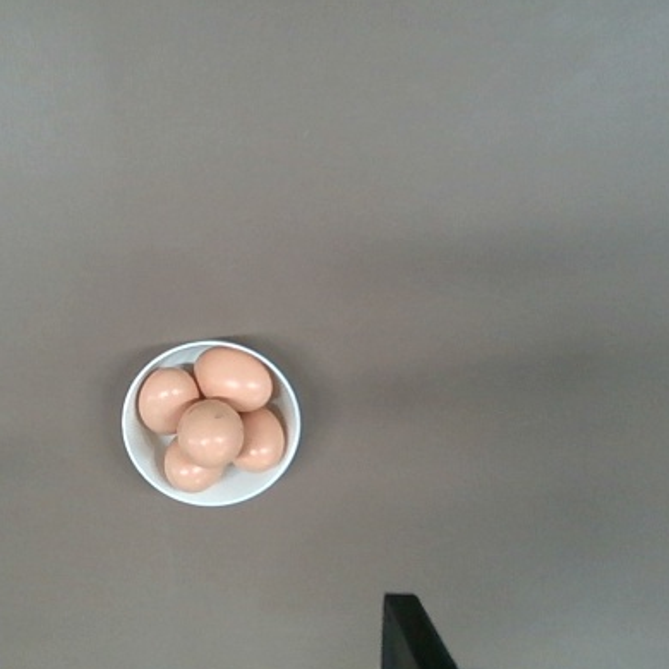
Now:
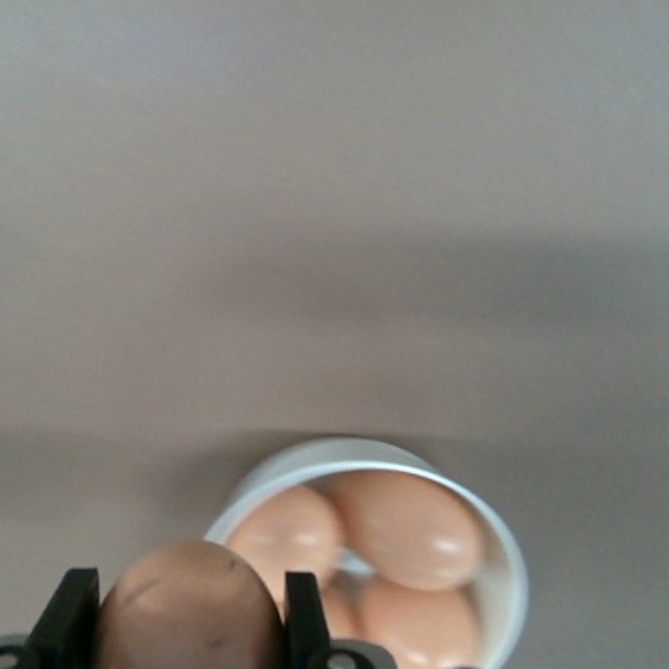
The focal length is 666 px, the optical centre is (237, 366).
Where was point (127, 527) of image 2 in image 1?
[89, 416]
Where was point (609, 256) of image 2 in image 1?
[317, 218]
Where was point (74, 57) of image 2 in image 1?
[15, 163]
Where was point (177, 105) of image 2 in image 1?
[72, 178]
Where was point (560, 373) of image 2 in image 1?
[309, 286]
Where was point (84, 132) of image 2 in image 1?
[27, 200]
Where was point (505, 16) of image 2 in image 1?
[227, 106]
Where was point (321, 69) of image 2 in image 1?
[141, 148]
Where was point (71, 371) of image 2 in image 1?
[42, 329]
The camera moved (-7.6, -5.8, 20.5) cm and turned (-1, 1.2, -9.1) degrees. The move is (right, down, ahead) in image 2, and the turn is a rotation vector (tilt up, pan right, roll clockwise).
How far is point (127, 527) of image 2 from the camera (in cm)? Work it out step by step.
In image 1: (89, 416)
Lens distortion: small
Corrected for the turn = (89, 416) rotated by (1, -1.2, 9.1) degrees = (69, 379)
Shift in y = 379 − 527 = -148 px
Pixels from centre = 379 − 366 = 13 px
Depth = (focal length × move down − pixels from centre × move ahead) ÷ shift = (666 × (-5.8) − 13 × 20.5) ÷ (-148) = (-3862.8 − 266.5) ÷ (-148) = -4129.3 ÷ (-148) = 27.9 cm
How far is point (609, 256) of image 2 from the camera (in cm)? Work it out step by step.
In image 1: (317, 218)
Lens distortion: small
Corrected for the turn = (317, 218) rotated by (1, -1.2, 9.1) degrees = (327, 220)
Shift in x = 327 − 609 = -282 px
Pixels from centre = 327 − 237 = 90 px
Depth = (focal length × move right − pixels from centre × move ahead) ÷ shift = (666 × (-7.6) − 90 × 20.5) ÷ (-282) = (-5061.6 − 1845) ÷ (-282) = -6906.6 ÷ (-282) = 24.5 cm
